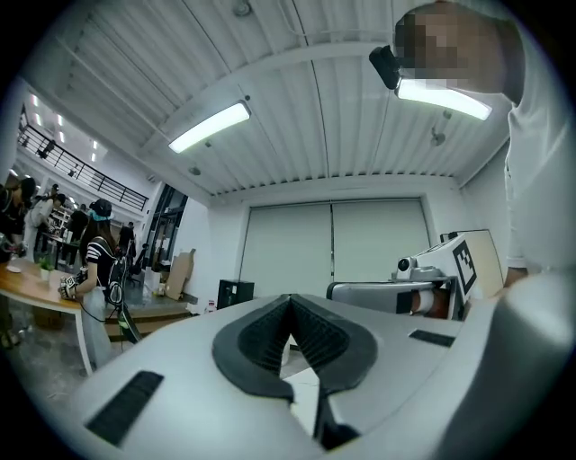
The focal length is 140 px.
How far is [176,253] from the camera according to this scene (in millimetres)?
3206

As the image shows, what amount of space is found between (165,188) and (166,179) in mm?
5074

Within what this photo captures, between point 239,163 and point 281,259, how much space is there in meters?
1.891

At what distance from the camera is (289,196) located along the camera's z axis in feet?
8.529

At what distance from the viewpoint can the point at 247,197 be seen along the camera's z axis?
2877 millimetres

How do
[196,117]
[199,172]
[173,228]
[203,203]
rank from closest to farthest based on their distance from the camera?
[196,117]
[199,172]
[203,203]
[173,228]

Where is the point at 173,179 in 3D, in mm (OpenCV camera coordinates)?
(-2381, -1033, 2213)

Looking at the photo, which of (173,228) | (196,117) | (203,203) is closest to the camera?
(196,117)

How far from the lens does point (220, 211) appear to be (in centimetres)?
314.4

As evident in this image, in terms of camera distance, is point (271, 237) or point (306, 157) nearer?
point (306, 157)

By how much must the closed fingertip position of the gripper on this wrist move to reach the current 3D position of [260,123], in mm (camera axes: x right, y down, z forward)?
(-361, -1378, 1320)

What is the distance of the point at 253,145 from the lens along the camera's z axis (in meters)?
1.771

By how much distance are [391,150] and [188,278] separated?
4.767 m

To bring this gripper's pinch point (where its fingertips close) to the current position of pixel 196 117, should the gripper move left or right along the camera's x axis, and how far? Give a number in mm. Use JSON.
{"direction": "left", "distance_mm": 1182}

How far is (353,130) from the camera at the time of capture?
1411 mm

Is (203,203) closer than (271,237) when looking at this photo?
No

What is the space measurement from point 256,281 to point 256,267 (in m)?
0.282

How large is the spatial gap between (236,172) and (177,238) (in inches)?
113.34

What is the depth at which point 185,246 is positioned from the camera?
3.162 m

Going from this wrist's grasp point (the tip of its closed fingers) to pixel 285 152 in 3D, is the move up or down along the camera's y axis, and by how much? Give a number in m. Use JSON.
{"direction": "up", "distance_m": 1.218}

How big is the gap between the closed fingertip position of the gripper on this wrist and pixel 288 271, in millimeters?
2415

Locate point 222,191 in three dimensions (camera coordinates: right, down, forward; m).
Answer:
(-1.598, -0.907, 3.043)

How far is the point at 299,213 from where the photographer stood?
2.722 m

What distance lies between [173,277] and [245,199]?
273.8cm

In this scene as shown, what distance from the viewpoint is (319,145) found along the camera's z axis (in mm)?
1730

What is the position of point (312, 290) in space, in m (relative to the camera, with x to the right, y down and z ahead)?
(0.412, 1.064, 2.205)

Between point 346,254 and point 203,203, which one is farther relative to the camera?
point 203,203
